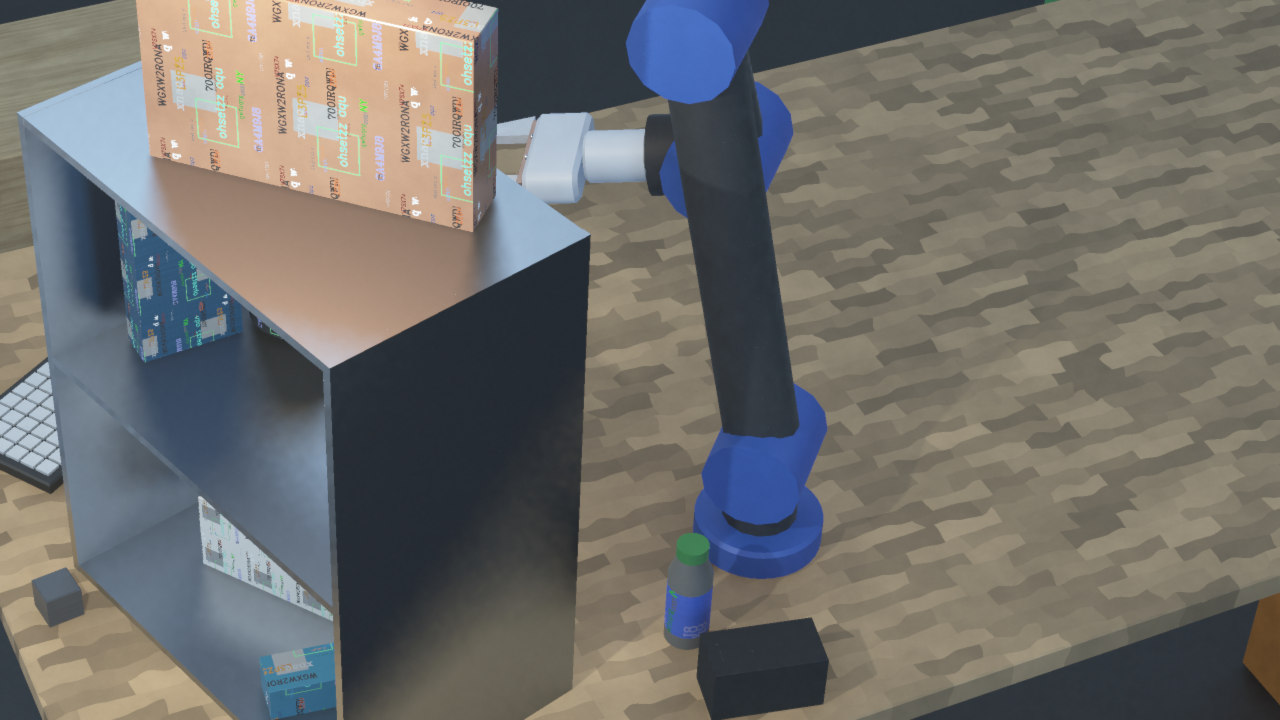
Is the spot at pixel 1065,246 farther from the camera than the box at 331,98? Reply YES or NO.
YES
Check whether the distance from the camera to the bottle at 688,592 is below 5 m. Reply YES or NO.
YES
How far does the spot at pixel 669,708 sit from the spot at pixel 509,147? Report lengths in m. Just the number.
0.88
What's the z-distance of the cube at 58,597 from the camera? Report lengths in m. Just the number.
2.50
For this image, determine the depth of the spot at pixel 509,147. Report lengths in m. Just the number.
3.14
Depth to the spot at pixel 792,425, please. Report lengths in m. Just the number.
2.54
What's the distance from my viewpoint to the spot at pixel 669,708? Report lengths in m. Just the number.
2.48
